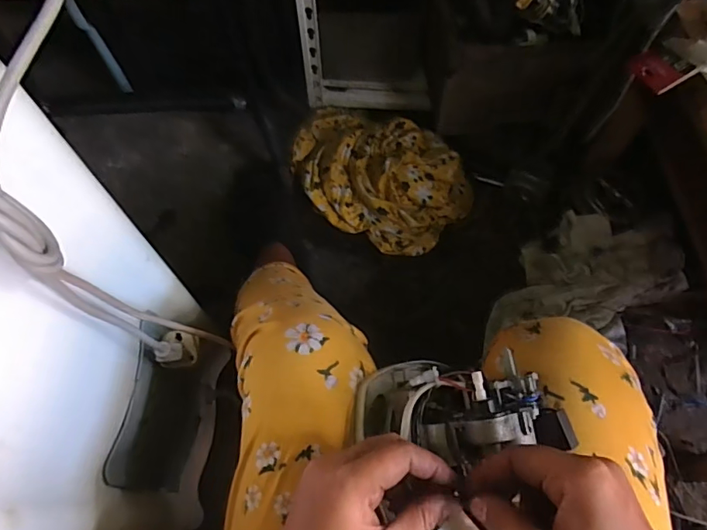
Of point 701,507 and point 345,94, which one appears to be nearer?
point 701,507

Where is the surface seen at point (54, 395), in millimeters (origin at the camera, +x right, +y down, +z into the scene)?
(-198, 87, 340)

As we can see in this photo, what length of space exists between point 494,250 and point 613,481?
2.064 ft

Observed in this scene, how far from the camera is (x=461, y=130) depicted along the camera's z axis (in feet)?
3.036

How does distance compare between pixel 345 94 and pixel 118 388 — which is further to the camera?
pixel 345 94

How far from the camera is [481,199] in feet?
2.949

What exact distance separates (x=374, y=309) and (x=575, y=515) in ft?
1.999

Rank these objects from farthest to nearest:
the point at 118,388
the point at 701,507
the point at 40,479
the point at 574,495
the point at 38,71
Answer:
the point at 38,71
the point at 701,507
the point at 118,388
the point at 40,479
the point at 574,495

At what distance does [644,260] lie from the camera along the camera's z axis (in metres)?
0.777

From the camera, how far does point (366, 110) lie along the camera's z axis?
3.222 feet

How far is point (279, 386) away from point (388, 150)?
0.602 metres

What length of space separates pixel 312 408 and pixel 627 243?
0.653m

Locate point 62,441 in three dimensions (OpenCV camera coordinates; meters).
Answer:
(-0.198, 0.121, 0.349)

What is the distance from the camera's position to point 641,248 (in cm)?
77.9

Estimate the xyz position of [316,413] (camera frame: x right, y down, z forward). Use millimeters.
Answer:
(-26, 107, 355)

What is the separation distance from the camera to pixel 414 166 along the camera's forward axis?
2.768 ft

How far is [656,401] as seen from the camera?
28.81 inches

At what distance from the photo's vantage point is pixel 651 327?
31.24 inches

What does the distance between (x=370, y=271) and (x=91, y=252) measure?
21.02 inches

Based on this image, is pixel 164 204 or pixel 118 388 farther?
pixel 164 204

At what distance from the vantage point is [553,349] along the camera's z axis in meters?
0.365

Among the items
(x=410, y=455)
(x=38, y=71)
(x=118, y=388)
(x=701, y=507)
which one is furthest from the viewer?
(x=38, y=71)

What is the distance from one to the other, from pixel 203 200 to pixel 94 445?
0.614 meters
